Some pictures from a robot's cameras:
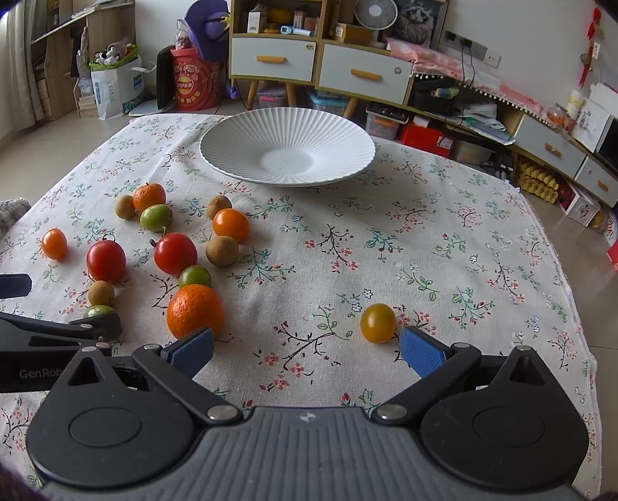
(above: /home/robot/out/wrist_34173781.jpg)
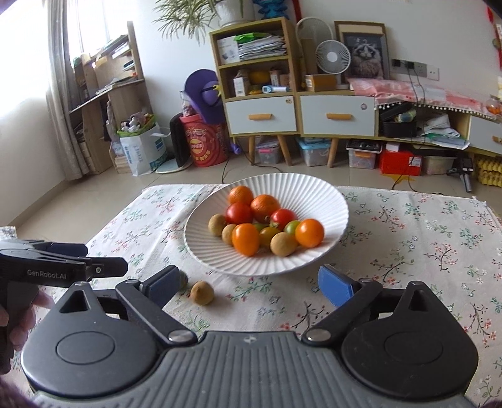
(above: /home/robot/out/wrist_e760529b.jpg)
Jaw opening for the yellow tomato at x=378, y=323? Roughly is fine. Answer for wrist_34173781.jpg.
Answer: That'd be about 29 millimetres.
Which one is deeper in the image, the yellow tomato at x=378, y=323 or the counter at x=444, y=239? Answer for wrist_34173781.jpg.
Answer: That would be the counter.
